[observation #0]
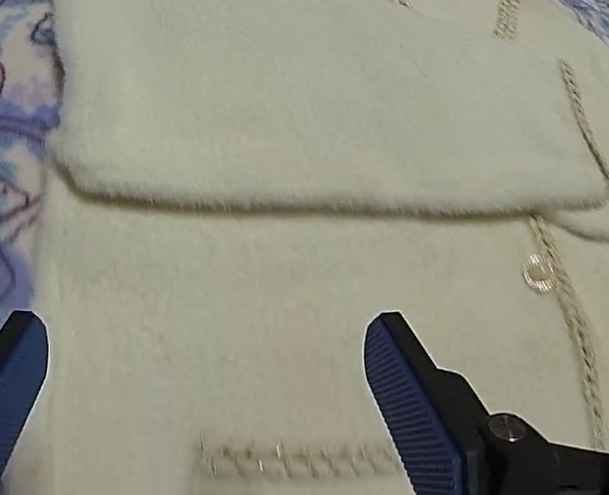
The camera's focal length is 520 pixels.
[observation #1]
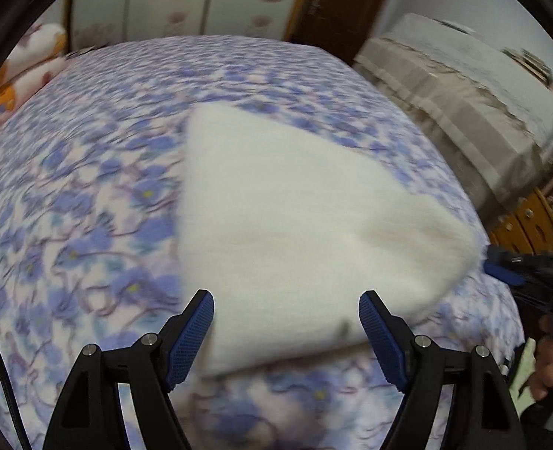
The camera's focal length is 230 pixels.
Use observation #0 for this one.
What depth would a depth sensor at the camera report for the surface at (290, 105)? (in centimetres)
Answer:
30.1 cm
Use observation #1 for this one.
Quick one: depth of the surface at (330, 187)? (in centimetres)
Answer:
22.5 cm
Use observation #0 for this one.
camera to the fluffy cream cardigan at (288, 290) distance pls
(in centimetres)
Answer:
24.8 cm
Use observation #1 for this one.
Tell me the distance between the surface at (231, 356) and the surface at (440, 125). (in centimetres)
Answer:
125.9 cm
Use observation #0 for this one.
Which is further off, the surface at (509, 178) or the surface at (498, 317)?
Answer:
The surface at (509, 178)
